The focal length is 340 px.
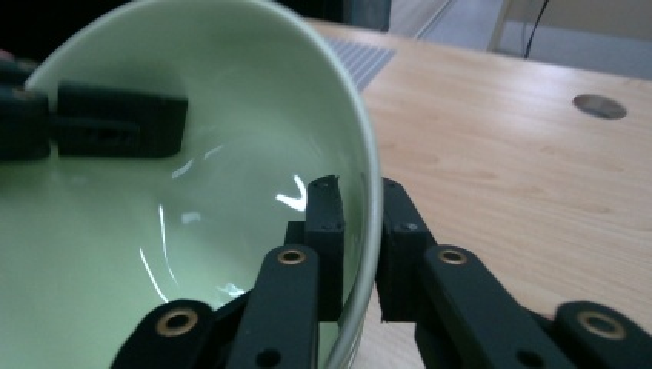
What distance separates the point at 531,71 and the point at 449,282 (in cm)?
45.4

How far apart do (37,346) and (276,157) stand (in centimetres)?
10.0

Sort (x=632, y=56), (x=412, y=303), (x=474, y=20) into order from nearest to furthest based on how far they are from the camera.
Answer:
(x=412, y=303), (x=632, y=56), (x=474, y=20)

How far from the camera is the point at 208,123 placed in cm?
13.9

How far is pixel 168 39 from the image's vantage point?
4.22 inches

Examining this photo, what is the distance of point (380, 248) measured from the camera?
0.078m

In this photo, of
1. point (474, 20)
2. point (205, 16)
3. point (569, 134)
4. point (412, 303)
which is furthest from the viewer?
point (474, 20)

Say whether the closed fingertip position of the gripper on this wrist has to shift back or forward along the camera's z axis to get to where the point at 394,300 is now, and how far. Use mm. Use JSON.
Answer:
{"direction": "back", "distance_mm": 38}

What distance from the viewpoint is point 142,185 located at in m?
0.143

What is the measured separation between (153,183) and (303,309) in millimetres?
119

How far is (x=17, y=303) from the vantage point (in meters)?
0.100

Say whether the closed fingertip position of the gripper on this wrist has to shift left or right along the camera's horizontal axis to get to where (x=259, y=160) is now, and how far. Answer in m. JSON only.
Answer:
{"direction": "left", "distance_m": 0.039}

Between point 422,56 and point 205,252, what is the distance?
401 mm

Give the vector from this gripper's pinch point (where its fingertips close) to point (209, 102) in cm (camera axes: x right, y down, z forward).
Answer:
(-5.5, -3.9, 2.0)

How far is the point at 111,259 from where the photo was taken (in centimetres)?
13.4

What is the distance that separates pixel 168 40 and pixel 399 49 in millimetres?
414

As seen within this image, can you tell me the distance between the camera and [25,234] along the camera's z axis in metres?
0.109

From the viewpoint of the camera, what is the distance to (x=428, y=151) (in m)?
0.312

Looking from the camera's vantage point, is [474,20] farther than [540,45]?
Yes

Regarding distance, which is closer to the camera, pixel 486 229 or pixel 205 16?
pixel 205 16

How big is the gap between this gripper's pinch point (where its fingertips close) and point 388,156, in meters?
0.205

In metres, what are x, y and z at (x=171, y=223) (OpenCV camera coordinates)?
(-0.072, 0.019, 0.157)

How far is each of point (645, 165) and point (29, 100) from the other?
416mm

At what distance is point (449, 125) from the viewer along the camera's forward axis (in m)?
0.340

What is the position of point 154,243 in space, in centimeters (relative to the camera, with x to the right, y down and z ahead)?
(-7.8, 2.7, 15.1)

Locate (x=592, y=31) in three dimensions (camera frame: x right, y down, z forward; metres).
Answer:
(0.993, -0.567, 1.232)

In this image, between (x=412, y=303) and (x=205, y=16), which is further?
(x=205, y=16)
